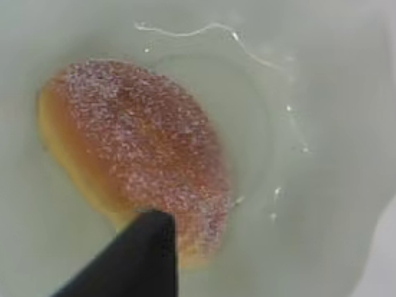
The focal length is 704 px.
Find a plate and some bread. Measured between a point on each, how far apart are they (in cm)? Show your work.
Plate: pixel (329, 40), depth ≈ 37.1 cm
Bread: pixel (135, 148), depth ≈ 31.3 cm
Difference across the image ≈ 10.2 cm
Depth difference = 37.1 − 31.3 = 5.8 cm
Distance = √(difference across the image² + depth difference²) = √(10.2² + 5.8²) = 11.7 cm
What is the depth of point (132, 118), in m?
0.318
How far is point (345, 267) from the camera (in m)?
0.342
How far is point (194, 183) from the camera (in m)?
0.324
